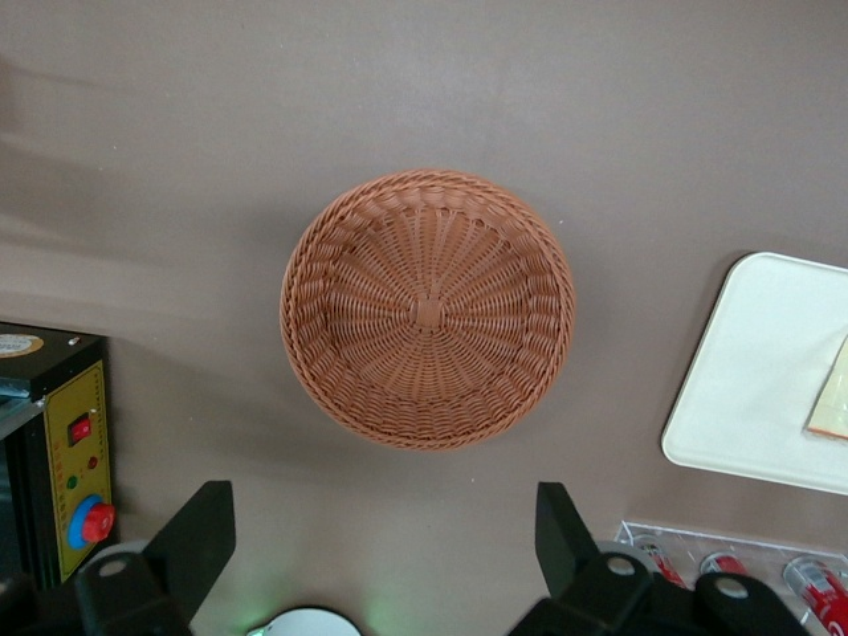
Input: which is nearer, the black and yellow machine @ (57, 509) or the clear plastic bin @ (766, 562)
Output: The black and yellow machine.
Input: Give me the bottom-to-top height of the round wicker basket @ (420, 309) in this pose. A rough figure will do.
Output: 56 millimetres.
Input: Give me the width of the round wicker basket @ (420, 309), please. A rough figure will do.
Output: 288 millimetres.
